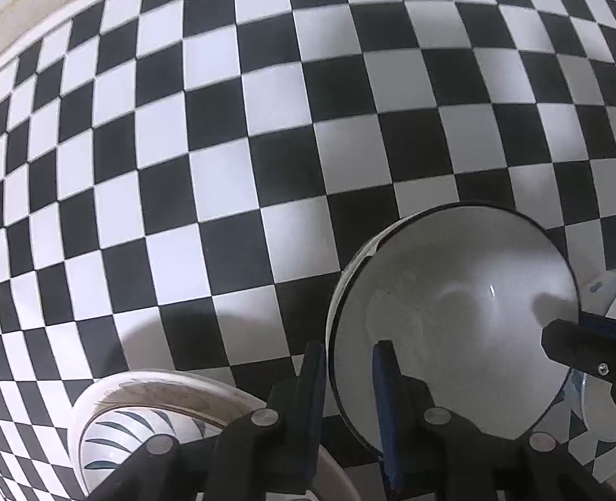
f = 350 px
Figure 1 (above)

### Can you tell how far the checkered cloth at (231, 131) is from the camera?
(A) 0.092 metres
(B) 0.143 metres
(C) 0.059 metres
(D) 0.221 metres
(D)

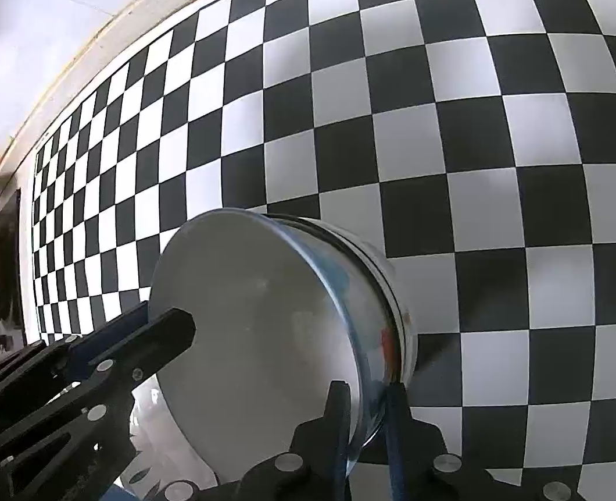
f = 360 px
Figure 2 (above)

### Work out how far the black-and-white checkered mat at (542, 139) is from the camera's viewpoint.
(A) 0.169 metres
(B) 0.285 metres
(A)

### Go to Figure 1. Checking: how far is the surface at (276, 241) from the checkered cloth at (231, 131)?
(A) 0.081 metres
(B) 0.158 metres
(A)

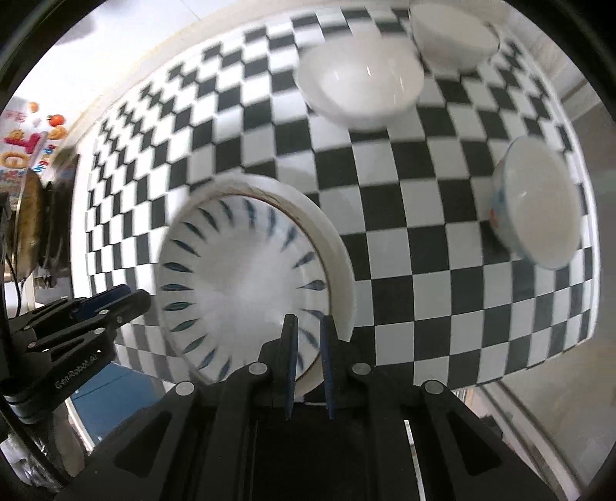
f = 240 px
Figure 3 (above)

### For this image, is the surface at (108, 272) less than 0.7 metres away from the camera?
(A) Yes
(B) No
(A)

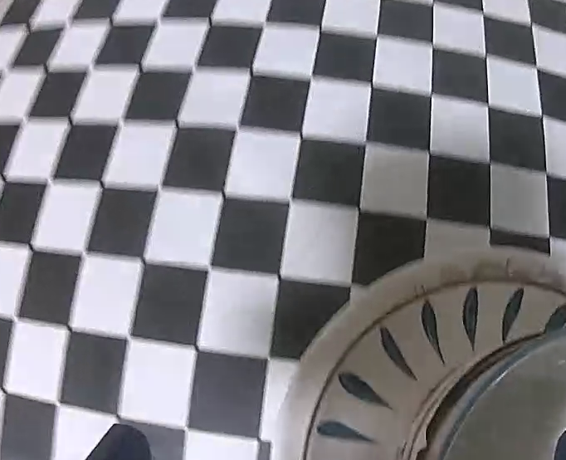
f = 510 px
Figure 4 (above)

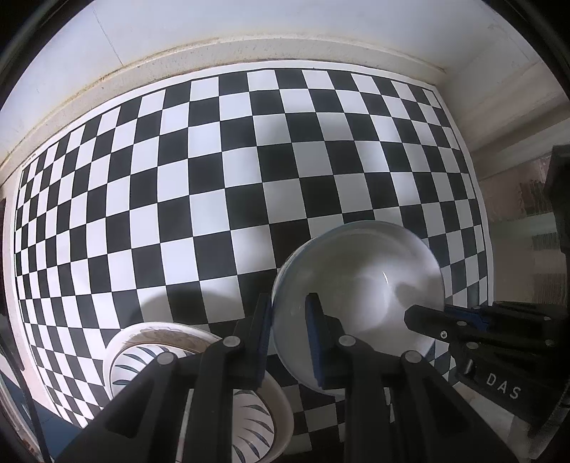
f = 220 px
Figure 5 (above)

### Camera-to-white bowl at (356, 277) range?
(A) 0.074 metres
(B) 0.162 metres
(B)

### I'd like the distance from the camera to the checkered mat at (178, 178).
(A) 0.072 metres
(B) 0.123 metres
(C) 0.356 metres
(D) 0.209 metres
(D)

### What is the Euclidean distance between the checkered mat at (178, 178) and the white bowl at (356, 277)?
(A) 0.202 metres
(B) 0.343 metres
(A)

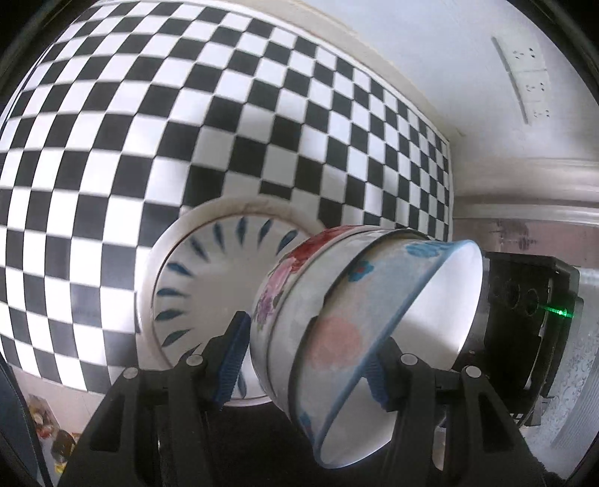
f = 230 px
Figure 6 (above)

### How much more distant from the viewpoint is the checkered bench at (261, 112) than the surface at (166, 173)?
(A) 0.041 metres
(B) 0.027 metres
(A)

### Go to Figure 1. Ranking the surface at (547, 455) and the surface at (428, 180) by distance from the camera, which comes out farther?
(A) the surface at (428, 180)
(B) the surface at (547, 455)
(A)

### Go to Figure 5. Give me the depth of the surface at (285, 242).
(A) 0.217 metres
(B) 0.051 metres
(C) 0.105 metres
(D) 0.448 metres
(A)

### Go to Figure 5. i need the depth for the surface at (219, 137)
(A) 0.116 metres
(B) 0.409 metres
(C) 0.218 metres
(C)

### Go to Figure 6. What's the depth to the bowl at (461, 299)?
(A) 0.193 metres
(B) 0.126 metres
(B)

